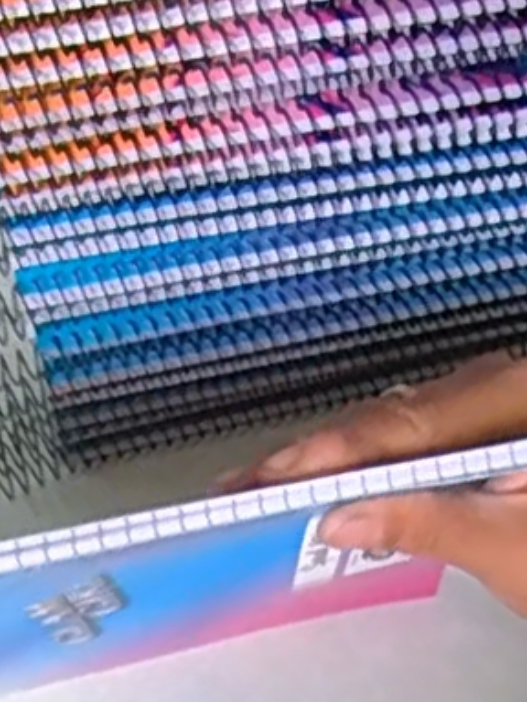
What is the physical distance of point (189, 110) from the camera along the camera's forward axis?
0.979ft

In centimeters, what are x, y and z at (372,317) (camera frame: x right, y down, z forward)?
(3.8, -1.2, 38.9)

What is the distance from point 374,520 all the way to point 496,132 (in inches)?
5.03

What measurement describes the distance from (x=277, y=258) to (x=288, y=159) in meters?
0.045

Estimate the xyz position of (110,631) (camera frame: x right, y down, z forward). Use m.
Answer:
(-0.053, 0.096, 0.385)

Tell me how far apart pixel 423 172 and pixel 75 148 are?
0.114 metres

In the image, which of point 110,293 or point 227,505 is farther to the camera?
point 110,293

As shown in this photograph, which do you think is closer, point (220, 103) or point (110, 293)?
point (220, 103)

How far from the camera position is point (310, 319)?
38.1cm

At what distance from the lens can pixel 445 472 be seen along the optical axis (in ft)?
0.879

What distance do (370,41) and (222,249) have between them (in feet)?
0.293

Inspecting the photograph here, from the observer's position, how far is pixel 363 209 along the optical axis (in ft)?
1.171

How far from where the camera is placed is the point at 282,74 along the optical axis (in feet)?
0.972

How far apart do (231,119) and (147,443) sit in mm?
148

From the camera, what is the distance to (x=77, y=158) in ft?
0.991

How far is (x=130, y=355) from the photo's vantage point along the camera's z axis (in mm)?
373

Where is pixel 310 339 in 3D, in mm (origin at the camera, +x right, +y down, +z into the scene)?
(16, -4, 386)

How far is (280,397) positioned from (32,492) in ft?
0.321

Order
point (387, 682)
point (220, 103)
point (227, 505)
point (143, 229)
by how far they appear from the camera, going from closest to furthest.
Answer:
point (227, 505), point (220, 103), point (143, 229), point (387, 682)

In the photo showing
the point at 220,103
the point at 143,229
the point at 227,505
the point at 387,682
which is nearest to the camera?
the point at 227,505

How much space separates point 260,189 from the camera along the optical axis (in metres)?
0.340

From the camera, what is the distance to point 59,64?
0.900 ft

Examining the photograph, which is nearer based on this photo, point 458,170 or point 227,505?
point 227,505
